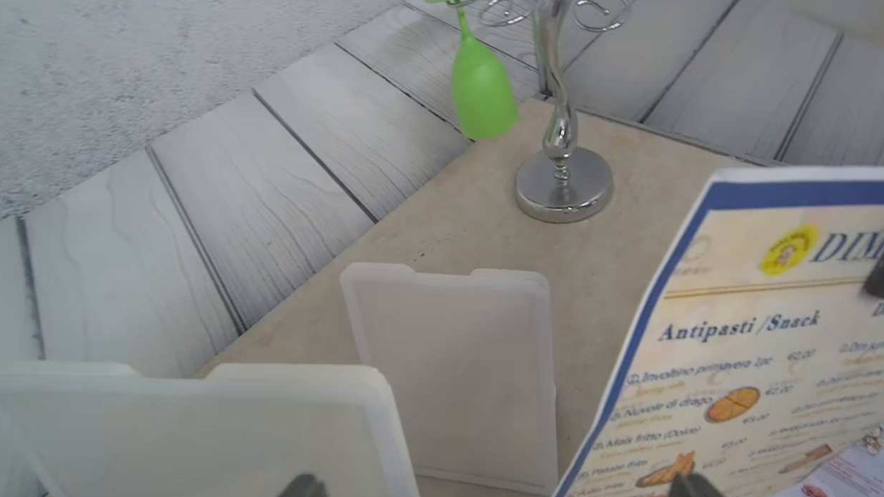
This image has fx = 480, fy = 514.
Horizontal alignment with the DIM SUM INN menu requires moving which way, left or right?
Right
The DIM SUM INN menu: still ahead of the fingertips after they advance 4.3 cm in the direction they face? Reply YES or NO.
YES
